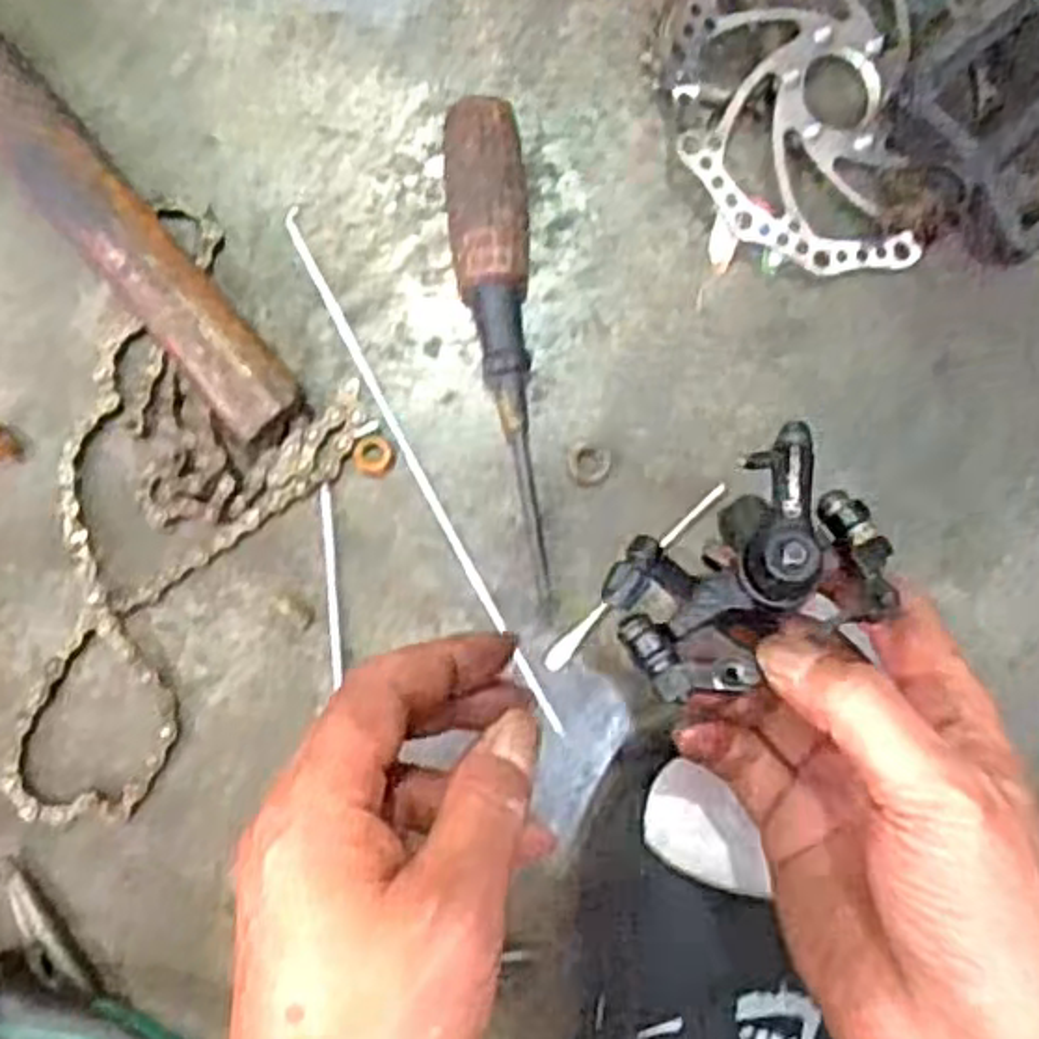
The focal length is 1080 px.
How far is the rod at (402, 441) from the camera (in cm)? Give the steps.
Opposite edges: (286, 212), (555, 732)
True size parallel to the image plane ≈ 24.7 cm
Size in pixels = √((555 − 286)² + (732 − 212)²) = 585 px
Distance from the camera = focal length × true size ÷ size in pixels = 1080 × 24.7 ÷ 585 = 45.6 cm
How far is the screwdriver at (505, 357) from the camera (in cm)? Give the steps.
Opposite edges: (485, 94), (540, 609)
True size parallel to the image plane ≈ 21.3 cm
Size in pixels = √((540 − 485)² + (609 − 94)²) = 518 px
Distance from the camera = focal length × true size ÷ size in pixels = 1080 × 21.3 ÷ 518 = 44.4 cm
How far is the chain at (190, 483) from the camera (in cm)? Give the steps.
Opposite edges: (191, 392), (20, 820)
True size parallel to the image plane ≈ 18.8 cm
Size in pixels = √((191 − 20)² + (820 − 392)²) = 461 px
Distance from the camera = focal length × true size ÷ size in pixels = 1080 × 18.8 ÷ 461 = 44.0 cm
